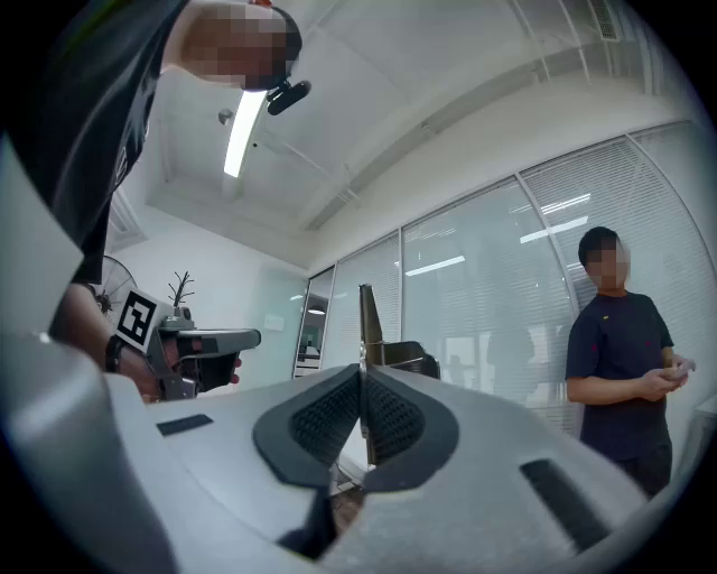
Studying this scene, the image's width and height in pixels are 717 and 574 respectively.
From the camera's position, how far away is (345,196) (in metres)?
2.530

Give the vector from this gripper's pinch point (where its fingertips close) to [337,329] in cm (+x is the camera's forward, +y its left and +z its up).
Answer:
(177.1, 23.9, -45.2)

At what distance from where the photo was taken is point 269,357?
234.9 cm

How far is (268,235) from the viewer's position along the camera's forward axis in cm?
301.4

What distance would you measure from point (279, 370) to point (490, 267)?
2.954m

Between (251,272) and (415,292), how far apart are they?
2562 mm

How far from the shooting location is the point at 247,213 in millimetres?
2814

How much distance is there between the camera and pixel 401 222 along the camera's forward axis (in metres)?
1.668

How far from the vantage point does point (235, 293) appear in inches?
90.63

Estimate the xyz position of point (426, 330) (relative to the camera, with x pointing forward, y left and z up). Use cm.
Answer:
(111.5, -46.7, -31.8)

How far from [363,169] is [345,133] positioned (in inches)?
21.67

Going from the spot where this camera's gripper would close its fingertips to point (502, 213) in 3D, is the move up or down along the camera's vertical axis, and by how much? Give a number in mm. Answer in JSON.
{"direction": "up", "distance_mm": 540}

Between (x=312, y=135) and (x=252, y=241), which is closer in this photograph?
(x=312, y=135)

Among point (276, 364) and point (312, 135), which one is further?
point (276, 364)

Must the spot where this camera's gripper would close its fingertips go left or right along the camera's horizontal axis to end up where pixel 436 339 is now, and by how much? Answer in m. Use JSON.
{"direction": "right", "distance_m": 0.517}

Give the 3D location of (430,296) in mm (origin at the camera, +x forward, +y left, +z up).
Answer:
(1180, -521, -86)

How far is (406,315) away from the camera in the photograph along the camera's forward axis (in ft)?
4.221

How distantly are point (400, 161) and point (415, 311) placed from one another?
2155 mm

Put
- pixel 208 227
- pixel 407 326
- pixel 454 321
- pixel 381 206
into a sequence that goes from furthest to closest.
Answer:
pixel 208 227 > pixel 381 206 > pixel 407 326 > pixel 454 321

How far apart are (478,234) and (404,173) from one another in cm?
144.0

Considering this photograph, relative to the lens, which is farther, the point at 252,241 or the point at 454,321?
the point at 252,241

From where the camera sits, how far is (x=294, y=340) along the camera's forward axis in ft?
8.723

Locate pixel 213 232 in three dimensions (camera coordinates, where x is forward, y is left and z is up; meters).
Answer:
(2.273, 2.471, 0.882)

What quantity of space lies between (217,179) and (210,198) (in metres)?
0.419

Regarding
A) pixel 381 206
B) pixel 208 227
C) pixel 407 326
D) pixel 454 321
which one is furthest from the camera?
pixel 208 227

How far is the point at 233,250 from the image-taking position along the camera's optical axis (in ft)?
7.951

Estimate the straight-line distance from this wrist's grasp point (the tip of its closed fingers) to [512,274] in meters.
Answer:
1.126
